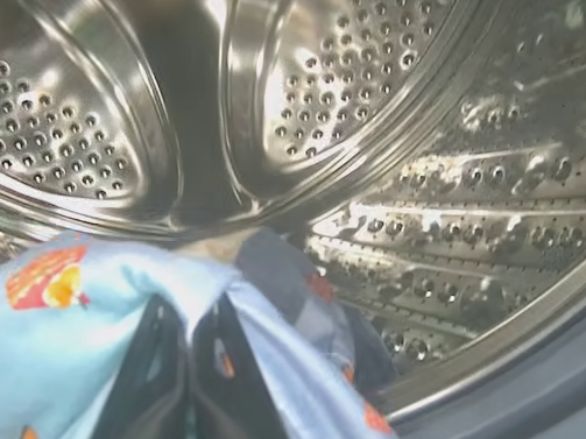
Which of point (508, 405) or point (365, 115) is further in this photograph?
point (365, 115)

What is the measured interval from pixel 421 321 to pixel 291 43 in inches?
8.26

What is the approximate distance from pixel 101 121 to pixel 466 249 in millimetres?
274

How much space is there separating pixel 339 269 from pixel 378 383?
0.189 meters

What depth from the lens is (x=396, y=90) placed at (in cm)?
45.9

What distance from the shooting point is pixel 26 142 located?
42.6 centimetres

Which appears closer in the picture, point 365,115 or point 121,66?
point 121,66

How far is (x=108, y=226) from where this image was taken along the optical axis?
18.24 inches

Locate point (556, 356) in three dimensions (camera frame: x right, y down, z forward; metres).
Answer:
(0.095, 0.050, 0.230)

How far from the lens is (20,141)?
1.389 ft

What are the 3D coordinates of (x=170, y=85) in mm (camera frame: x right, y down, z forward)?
(-87, -96, 401)

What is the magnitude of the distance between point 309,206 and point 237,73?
0.452 feet

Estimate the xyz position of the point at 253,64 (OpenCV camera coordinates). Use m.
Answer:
(-0.028, -0.109, 0.401)

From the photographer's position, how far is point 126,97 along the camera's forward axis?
406 mm

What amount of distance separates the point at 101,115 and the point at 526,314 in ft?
1.033

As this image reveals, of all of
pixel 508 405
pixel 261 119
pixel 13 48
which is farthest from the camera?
pixel 261 119

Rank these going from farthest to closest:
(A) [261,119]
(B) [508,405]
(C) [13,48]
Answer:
(A) [261,119] → (C) [13,48] → (B) [508,405]

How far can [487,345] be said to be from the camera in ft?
0.825

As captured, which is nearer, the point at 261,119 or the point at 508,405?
the point at 508,405

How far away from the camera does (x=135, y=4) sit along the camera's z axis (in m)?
0.358

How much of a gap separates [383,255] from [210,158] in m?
0.150

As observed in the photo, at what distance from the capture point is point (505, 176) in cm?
39.6

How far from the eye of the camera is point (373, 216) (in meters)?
0.458
